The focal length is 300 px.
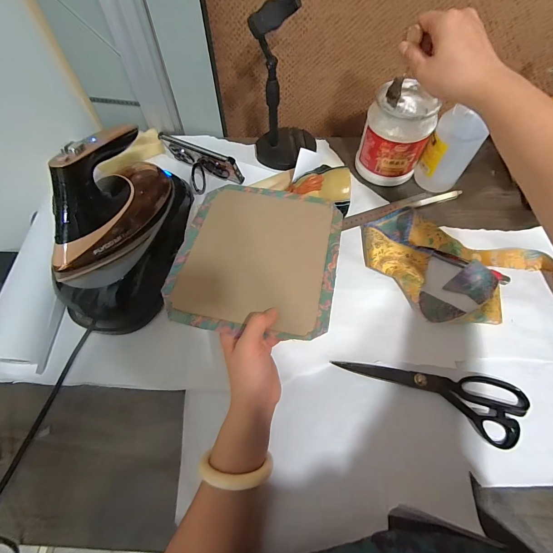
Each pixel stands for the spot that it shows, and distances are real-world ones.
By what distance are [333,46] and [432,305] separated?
485 millimetres

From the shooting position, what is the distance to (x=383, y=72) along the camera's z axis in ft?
1.837

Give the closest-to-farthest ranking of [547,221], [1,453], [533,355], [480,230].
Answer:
1. [547,221]
2. [1,453]
3. [533,355]
4. [480,230]

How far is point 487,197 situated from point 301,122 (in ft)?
1.300

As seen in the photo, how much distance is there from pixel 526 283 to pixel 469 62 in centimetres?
32.5

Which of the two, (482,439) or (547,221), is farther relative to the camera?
(482,439)

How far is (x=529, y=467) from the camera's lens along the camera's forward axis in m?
0.356

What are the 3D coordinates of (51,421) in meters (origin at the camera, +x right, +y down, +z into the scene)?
(-0.288, 0.185, 0.380)

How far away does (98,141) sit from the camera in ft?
1.255

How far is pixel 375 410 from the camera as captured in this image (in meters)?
0.388

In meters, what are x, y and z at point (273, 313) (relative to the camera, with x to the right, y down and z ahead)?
(-0.003, 0.041, 0.325)

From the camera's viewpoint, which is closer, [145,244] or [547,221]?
[547,221]

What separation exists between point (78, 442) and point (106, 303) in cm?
17.8

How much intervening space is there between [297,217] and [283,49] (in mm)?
363

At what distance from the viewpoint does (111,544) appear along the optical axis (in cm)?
33.4

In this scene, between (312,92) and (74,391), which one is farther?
(312,92)

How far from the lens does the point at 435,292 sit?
17.98 inches

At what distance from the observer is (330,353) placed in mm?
427

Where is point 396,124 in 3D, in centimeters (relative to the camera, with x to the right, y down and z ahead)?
(18.8, -23.8, 46.6)

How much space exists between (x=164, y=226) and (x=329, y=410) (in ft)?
1.166

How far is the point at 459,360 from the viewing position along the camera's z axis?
1.351ft

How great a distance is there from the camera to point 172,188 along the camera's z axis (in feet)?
1.642

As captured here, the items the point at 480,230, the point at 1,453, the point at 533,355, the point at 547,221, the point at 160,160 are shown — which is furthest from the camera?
the point at 160,160
